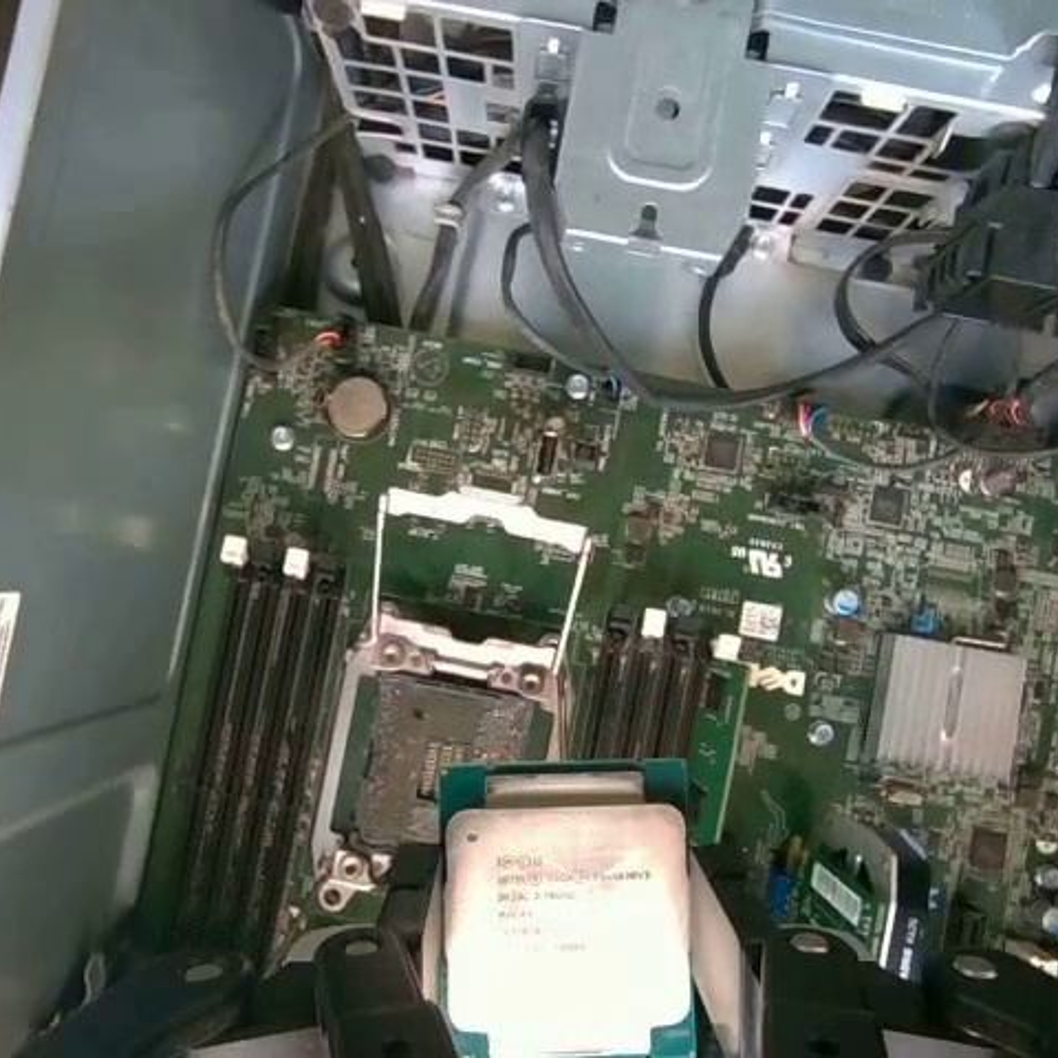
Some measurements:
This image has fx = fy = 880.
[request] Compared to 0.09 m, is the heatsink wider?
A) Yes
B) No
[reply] B
